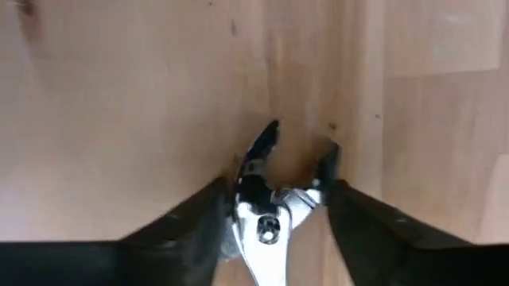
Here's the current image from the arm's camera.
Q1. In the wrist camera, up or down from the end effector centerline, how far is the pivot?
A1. Down: 0.9 centimeters.

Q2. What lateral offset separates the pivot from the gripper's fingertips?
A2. Left: 0.5 centimeters.

